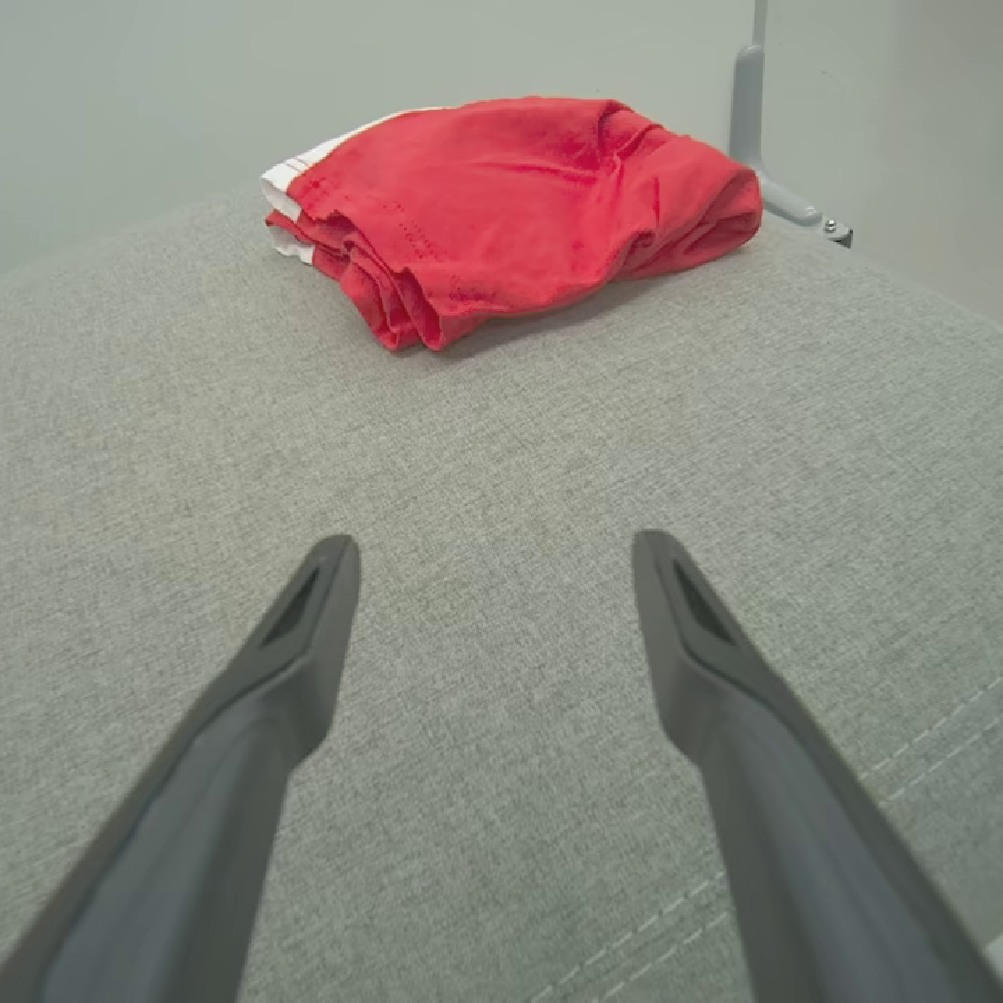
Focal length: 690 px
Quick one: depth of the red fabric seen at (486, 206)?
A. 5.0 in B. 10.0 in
B
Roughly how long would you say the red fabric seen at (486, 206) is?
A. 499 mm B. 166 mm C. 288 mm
B
